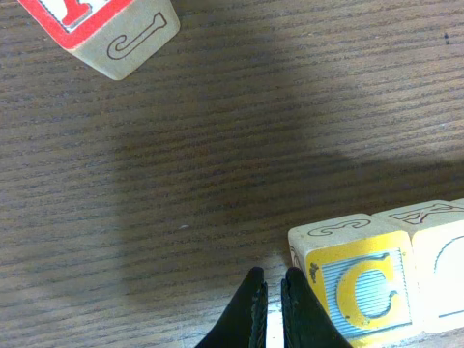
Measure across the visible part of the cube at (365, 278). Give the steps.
Real span ≈ 2.8 cm
Edge pixels: (313, 289), (414, 269)
Span in the image = √((414 - 313)² + (289 - 269)²) = 103 px
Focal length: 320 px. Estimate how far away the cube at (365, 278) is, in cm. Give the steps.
Depth = focal length × real span / span in the image = 320 × 2.8 / 103 = 8.7 cm
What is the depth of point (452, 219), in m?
0.088
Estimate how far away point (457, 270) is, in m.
0.086
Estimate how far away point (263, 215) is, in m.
0.110
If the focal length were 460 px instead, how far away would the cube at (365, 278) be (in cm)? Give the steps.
Depth = focal length × real span / span in the image = 460 × 2.8 / 103 = 12.5 cm
